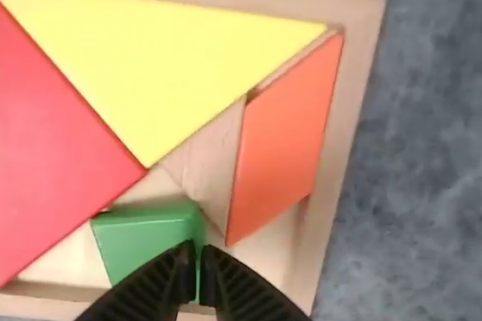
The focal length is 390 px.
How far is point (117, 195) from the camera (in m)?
0.128
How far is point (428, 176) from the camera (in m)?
0.136
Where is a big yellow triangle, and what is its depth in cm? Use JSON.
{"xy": [159, 71], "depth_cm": 11.7}
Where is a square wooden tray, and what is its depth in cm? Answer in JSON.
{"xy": [356, 114], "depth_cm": 12.3}
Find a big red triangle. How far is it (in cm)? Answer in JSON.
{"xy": [38, 148], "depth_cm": 12.4}
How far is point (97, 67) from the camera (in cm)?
11.7
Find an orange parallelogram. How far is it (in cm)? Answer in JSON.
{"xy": [280, 148], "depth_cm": 12.4}
